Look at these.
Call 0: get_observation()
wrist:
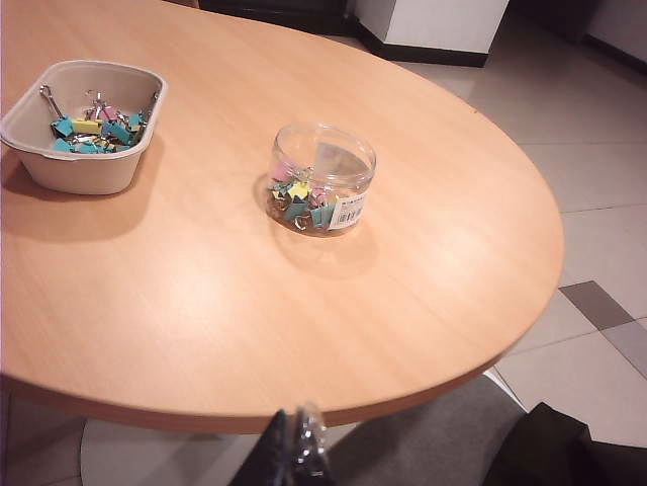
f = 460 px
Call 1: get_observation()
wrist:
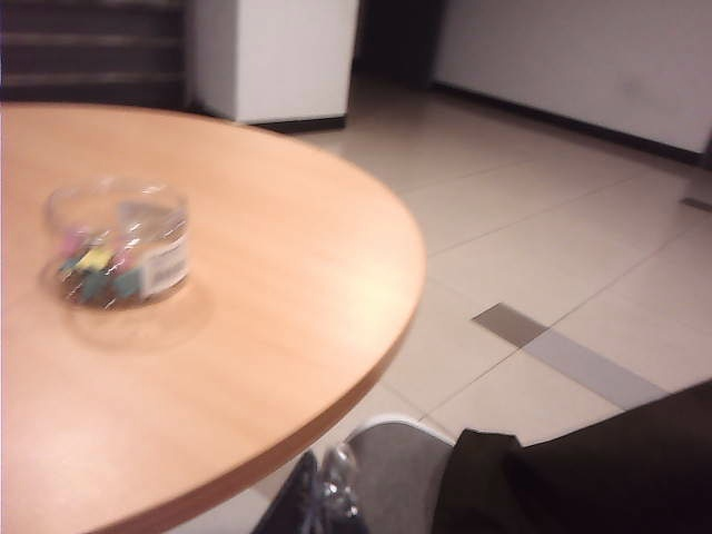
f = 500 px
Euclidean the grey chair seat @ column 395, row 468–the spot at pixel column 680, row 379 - 1.385 meters
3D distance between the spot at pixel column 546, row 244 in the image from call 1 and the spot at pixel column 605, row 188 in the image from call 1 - 1.201 meters
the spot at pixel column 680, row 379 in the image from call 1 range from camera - 1.606 meters
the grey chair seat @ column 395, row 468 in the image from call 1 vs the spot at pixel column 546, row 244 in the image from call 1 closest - the grey chair seat @ column 395, row 468 in the image from call 1
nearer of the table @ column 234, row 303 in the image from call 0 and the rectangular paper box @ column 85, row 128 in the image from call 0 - the table
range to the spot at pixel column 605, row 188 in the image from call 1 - 3.314 meters
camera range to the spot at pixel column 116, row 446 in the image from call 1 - 0.280 meters
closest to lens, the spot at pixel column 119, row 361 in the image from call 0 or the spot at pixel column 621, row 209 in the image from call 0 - the spot at pixel column 119, row 361 in the image from call 0
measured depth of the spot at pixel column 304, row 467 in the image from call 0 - 0.079 meters
